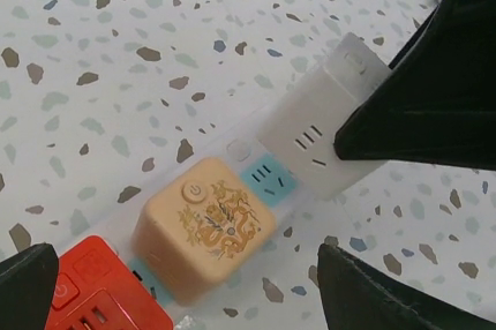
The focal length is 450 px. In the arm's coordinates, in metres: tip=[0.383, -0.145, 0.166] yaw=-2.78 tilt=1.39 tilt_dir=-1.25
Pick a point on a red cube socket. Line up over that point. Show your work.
Red cube socket: pixel (106, 324)
Going straight down, the gripper lands at: (154, 305)
Gap right in the picture ≈ -0.021 m
Gap up in the picture ≈ -0.009 m
Picture right, in the arm's axes = (cos(yaw), sin(yaw)) = (cos(-2.78), sin(-2.78)) = (-0.935, -0.354)
Picture up, in the arm's axes = (-sin(yaw), cos(yaw)) = (0.354, -0.935)
Move = gap right · picture right + gap up · picture up = -0.021 · (-0.935, -0.354) + (-0.009) · (0.354, -0.935) = (0.016, 0.016) m
Goal = tip + move = (0.383, -0.145) + (0.016, 0.016) = (0.399, -0.129) m
Distance to move = √(0.016² + 0.016²) = 0.023 m
Already lined up (within 0.02 m)? 0.023 ≥ 0.02, so no
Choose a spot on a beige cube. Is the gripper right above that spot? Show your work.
Beige cube: pixel (204, 224)
Going straight down, the gripper lands at: (154, 305)
Gap right in the picture ≈ 0.023 m
Gap up in the picture ≈ 0.044 m
Picture right, in the arm's axes = (cos(yaw), sin(yaw)) = (cos(-2.78), sin(-2.78)) = (-0.935, -0.354)
Picture up, in the arm's axes = (-sin(yaw), cos(yaw)) = (0.354, -0.935)
Move = gap right · picture right + gap up · picture up = 0.023 · (-0.935, -0.354) + 0.044 · (0.354, -0.935) = (-0.006, -0.049) m
Goal = tip + move = (0.383, -0.145) + (-0.006, -0.049) = (0.377, -0.194) m
Distance to move = √((-0.006)² + (-0.049)²) = 0.049 m
Lined up (within 0.02 m)? 0.049 ≥ 0.02, so no
